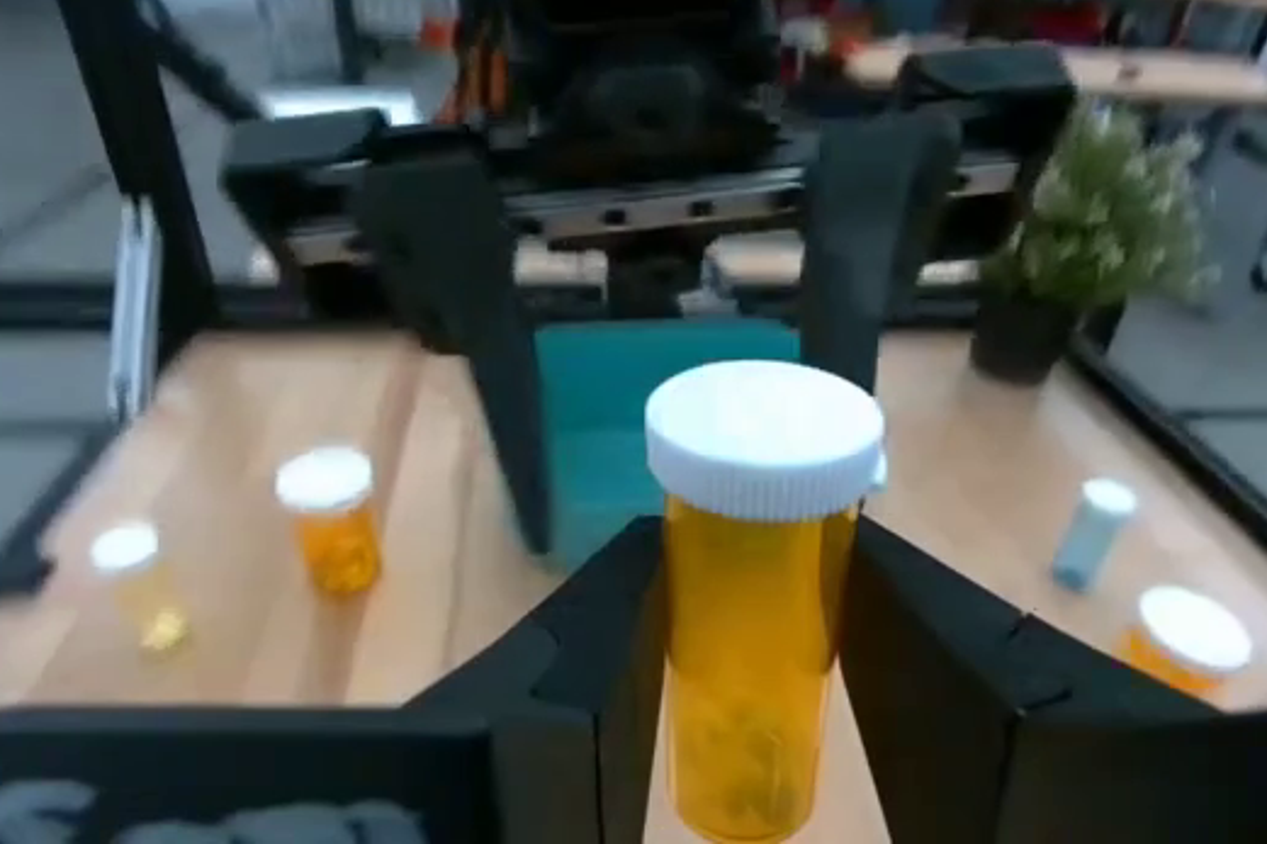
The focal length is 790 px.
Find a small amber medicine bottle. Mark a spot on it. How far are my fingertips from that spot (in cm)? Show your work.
Where the fingertips would meet: pixel (744, 544), depth ≈ 10.9 cm
Small amber medicine bottle: pixel (327, 477), depth ≈ 39.0 cm
Forward = object depth - fingertip depth = 39.0 - 10.9 = 28.1 cm
Right of the fingertips ≈ -17.9 cm
Down from the fingertips ≈ 1.5 cm
Straight-line distance = sqrt(forward^2 + right^2 + down^2) = sqrt(28.1^2 + (-17.9)^2 + 1.5^2) = 33.4 cm
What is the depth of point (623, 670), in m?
0.067
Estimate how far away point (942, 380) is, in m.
0.638
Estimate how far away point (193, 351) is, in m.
0.604
